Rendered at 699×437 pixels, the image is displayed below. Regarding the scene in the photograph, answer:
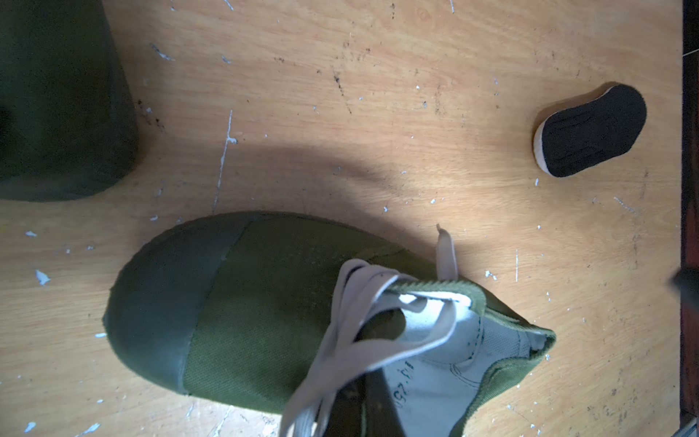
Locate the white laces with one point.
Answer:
(378, 353)

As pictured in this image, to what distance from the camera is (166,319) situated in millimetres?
115

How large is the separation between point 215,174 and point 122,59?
70 millimetres

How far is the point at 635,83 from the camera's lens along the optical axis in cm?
34.0

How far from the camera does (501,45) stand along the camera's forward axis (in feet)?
0.79

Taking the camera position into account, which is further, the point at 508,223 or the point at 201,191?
the point at 508,223

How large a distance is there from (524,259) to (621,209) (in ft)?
0.67

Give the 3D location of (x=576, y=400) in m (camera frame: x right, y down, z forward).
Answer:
(0.275, 0.211, 0.305)

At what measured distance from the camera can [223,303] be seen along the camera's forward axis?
0.12m

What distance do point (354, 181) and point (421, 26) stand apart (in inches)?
5.40

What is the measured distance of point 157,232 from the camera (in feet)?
0.46

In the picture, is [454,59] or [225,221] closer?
[225,221]

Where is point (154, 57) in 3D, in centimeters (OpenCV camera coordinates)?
(-11.4, -8.6, 13.8)

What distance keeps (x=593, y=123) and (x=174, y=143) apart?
1.353 feet

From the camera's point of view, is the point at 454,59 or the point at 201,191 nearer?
the point at 201,191

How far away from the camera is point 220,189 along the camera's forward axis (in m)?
0.15

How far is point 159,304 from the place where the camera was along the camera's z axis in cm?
11.6

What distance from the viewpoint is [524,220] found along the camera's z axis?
0.851 feet
